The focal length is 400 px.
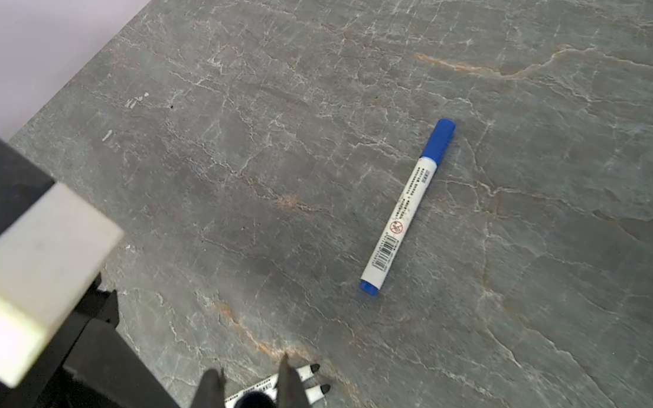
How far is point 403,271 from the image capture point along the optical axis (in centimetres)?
30.2

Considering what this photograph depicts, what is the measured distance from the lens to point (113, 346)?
0.448ft

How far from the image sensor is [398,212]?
0.30 m

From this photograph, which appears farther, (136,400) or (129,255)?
(129,255)

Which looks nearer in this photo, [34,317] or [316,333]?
[34,317]

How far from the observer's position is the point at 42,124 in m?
0.50

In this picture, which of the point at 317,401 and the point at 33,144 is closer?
the point at 317,401

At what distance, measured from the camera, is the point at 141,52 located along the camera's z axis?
19.54 inches

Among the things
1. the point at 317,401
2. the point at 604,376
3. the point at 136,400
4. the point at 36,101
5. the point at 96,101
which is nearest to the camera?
the point at 136,400

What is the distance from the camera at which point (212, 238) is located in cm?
35.2

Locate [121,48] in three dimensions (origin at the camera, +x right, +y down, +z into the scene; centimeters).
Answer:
(-29.7, -21.2, 51.5)

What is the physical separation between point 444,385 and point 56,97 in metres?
0.58

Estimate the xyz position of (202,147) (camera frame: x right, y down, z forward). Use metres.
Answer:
(-0.131, -0.056, 0.398)

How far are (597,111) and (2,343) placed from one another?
35.4 centimetres

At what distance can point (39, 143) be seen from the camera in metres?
0.48

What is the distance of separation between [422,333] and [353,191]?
10.9cm

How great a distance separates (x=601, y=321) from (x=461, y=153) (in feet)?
0.41

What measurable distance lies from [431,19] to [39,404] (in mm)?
390

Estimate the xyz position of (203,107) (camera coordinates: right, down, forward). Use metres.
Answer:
(-0.137, -0.102, 0.420)

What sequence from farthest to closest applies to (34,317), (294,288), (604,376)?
(294,288) > (604,376) > (34,317)

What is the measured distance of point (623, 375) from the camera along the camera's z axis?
0.26 meters

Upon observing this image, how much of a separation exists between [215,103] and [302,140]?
12.0cm

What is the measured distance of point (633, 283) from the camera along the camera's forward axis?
0.27 meters
